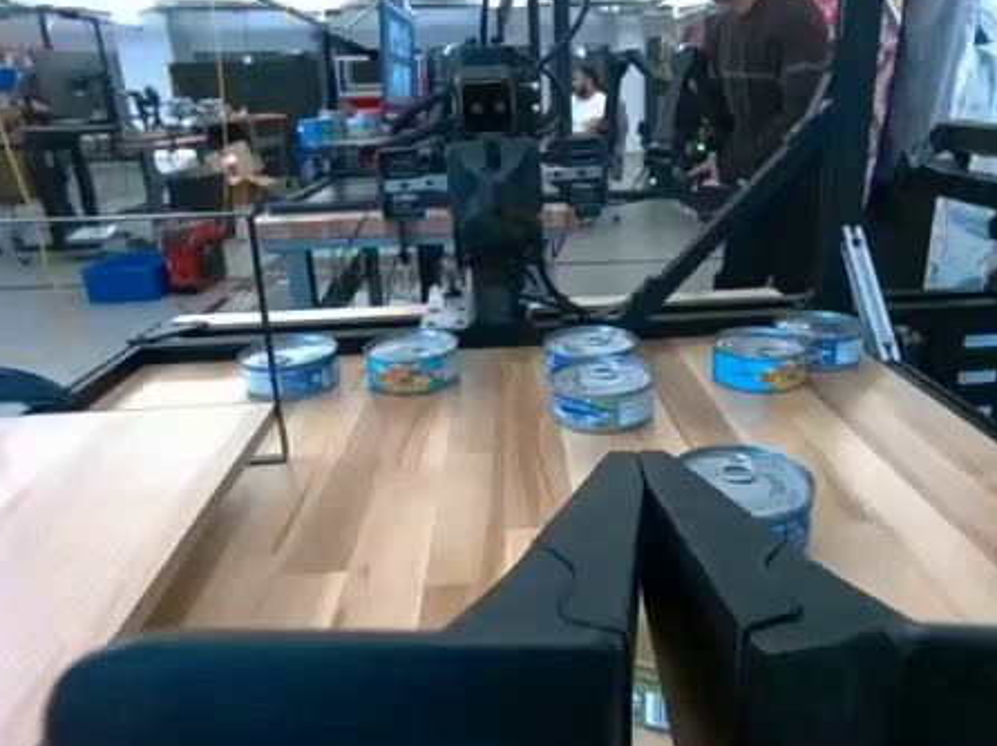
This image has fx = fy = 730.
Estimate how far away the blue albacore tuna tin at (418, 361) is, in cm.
64.1
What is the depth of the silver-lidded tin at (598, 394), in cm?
57.7
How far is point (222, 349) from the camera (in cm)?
73.0
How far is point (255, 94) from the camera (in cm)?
420.0
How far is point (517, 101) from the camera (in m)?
0.58
